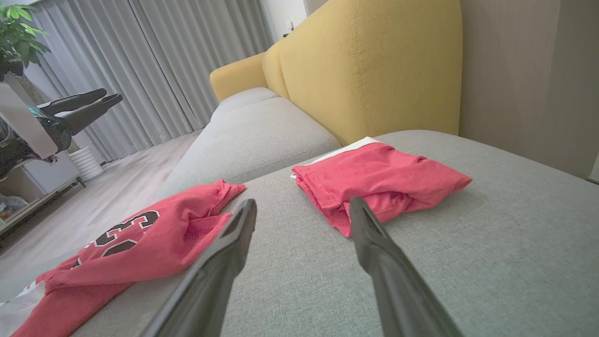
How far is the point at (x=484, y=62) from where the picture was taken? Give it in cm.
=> Approx. 53.1 centimeters
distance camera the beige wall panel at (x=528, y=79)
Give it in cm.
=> Approx. 46.0 centimeters
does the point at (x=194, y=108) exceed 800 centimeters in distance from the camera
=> No
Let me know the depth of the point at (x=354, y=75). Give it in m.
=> Approx. 0.551 meters
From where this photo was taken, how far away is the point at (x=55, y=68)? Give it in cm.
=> Approx. 277.6 centimeters
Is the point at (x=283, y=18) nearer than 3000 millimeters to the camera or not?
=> Yes
